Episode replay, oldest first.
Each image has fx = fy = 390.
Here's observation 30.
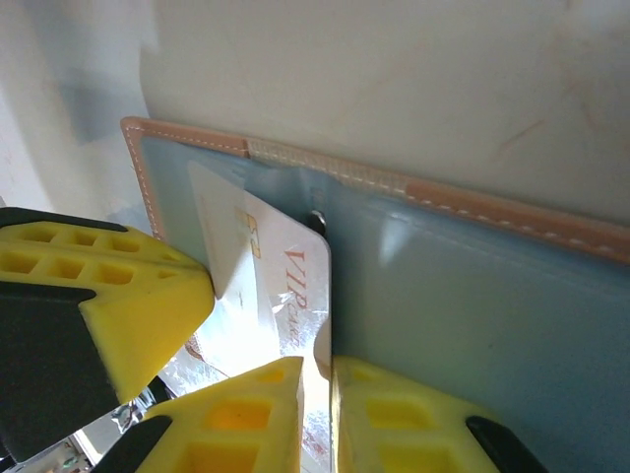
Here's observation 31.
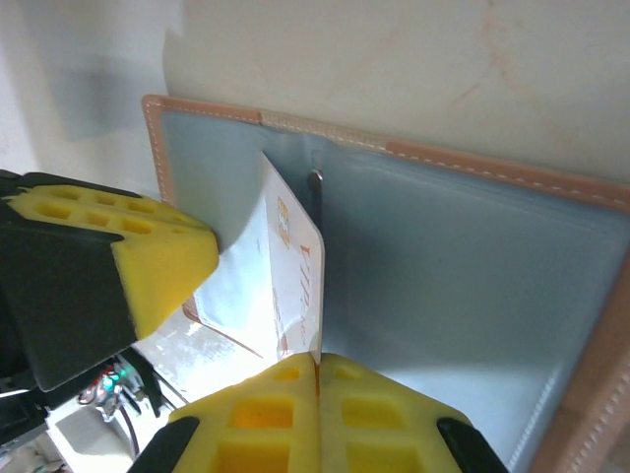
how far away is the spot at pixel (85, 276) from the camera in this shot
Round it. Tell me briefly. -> It's roughly 11cm from the lens.
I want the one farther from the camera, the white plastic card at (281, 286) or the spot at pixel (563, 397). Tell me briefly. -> Looks like the white plastic card at (281, 286).
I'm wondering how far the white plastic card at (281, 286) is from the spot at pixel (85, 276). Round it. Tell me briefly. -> Just about 6cm.
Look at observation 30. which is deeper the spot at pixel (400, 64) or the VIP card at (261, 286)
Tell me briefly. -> That would be the VIP card at (261, 286).
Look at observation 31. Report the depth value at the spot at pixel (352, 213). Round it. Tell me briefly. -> 10cm.
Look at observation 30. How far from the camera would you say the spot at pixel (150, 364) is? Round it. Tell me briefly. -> Around 11cm.
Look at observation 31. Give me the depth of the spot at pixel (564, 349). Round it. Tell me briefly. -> 8cm or so.
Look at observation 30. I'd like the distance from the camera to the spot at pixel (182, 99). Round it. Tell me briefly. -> The depth is 10cm.
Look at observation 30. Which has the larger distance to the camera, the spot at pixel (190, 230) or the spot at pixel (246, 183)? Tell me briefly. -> The spot at pixel (190, 230) is deeper.
